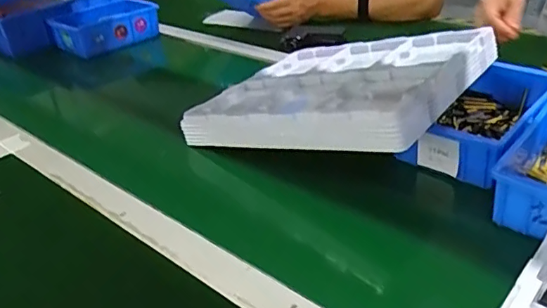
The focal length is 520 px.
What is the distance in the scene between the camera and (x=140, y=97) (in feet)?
5.59

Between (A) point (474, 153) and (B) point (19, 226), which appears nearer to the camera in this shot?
(A) point (474, 153)

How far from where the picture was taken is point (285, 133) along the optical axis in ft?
1.82

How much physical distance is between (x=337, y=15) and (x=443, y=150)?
0.61 meters

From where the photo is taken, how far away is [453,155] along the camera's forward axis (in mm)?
565

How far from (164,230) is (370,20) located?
70.8 centimetres

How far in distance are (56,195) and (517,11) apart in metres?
0.69

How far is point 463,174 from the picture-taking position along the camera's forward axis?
563mm

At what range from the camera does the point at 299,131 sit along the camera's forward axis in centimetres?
55.0

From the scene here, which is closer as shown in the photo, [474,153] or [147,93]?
[474,153]

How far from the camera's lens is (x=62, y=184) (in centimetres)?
62.3

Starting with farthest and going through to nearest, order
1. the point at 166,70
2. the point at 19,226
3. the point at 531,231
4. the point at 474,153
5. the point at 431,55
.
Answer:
the point at 166,70 → the point at 431,55 → the point at 19,226 → the point at 474,153 → the point at 531,231

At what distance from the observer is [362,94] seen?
58.4cm

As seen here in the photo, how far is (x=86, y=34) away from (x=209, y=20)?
0.27 meters

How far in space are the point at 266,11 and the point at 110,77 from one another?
1.311ft

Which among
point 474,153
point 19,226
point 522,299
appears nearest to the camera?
point 522,299

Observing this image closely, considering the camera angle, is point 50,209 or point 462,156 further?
point 50,209

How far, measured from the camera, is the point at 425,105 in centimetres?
51.4

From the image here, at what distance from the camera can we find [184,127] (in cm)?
67.9

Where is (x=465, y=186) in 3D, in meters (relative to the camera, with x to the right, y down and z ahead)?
(0.213, 0.036, 0.577)

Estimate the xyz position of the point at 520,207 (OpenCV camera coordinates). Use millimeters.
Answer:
(226, 49, 476)

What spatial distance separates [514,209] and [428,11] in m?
0.69

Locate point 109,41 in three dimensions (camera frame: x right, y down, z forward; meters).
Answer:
(-0.346, -0.237, 1.099)
